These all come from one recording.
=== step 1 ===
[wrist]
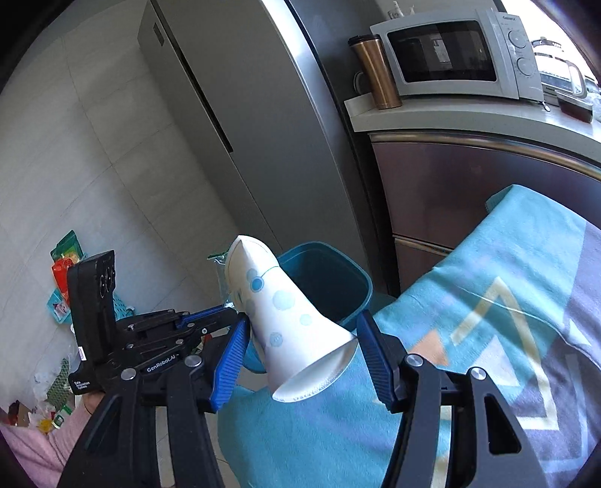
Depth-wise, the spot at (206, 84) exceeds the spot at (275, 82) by 14.7 cm.
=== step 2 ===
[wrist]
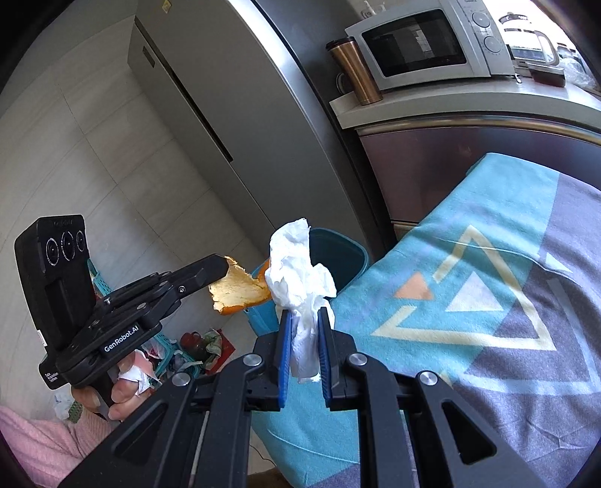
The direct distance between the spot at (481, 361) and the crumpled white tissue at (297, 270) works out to 14.0 cm.
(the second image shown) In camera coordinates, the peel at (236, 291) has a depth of 17.8 cm.
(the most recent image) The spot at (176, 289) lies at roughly 14.1 cm from the camera.
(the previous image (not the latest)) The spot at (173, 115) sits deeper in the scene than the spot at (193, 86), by 28.1 cm.
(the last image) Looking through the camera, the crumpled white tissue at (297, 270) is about 12.4 cm away.
